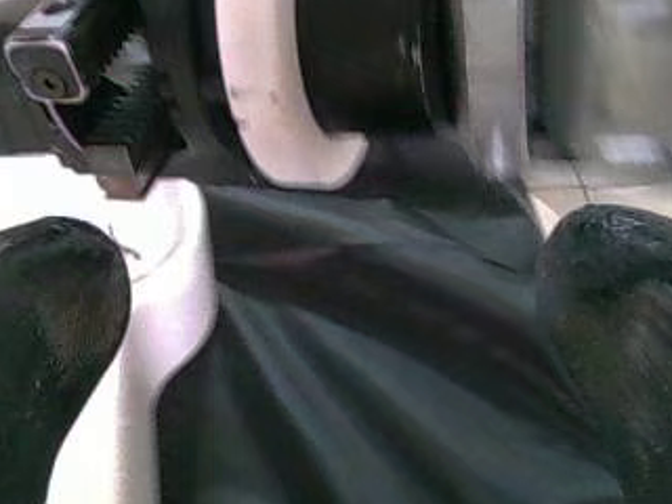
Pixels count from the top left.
Q1. how far away is the spot at (227, 152) from the camera in this shot
1) 20 millimetres
2) 71 millimetres
3) 132 millimetres
4) 38 millimetres
A1. 3

Q2. How much distance separates the camera from the spot at (469, 1)?
1) 108 millimetres
2) 156 millimetres
A2. 1

Q3. From this vantage point, how far off is the spot at (444, 7)?
1) 110 millimetres
2) 202 millimetres
A3. 1

Q4. The spot at (618, 442) is how far from the camera?
1) 45 millimetres
2) 85 millimetres
A4. 2

Q5. How far would I have to move to get from the spot at (469, 1) to the spot at (626, 366) in a straight line?
1) 33 millimetres
2) 50 millimetres
A5. 2

Q6. how far away is the spot at (227, 152) from the spot at (444, 7)
1) 26 millimetres
2) 16 millimetres
3) 41 millimetres
A6. 3

Q7. Compute the depth of the spot at (626, 366) in camera coordinates.
1) 294 millimetres
2) 156 millimetres
3) 83 millimetres
A7. 3

Q8. Work out whether the spot at (32, 439) or the spot at (175, 112) is the more distant one.
1) the spot at (175, 112)
2) the spot at (32, 439)
A8. 1

